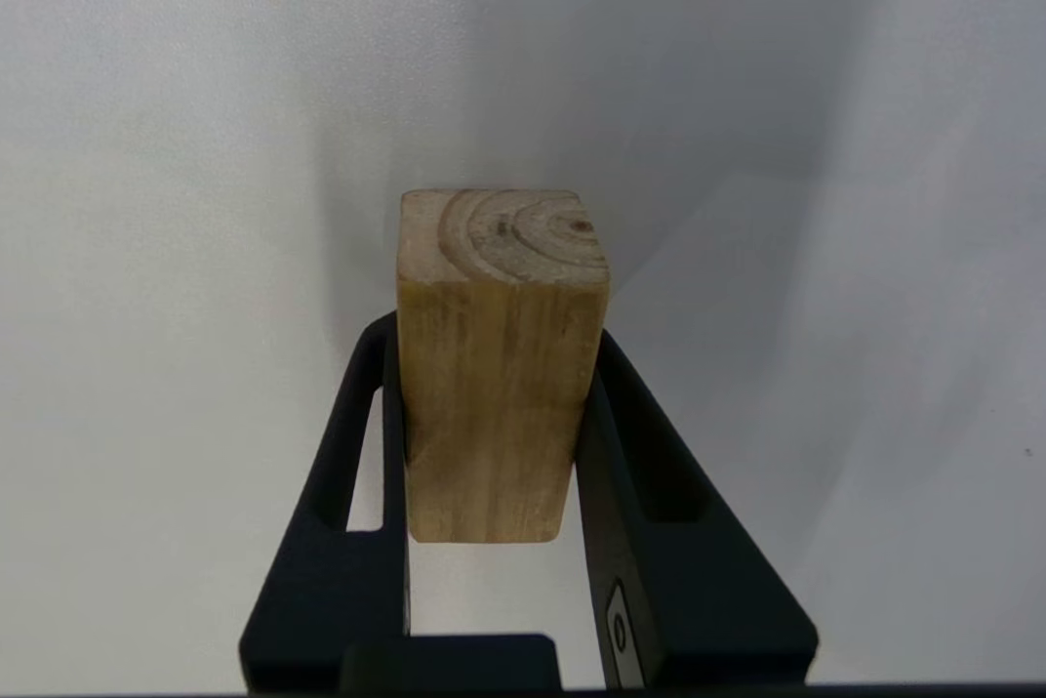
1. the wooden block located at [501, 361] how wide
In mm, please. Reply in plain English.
Edge to edge, the wooden block located at [501, 361] spans 29 millimeters.
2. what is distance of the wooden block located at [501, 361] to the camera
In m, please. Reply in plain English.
In camera coordinates, the wooden block located at [501, 361] has a depth of 0.093 meters.
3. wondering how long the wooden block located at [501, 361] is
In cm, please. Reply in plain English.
Measured end to end, the wooden block located at [501, 361] is approximately 6.4 centimeters.
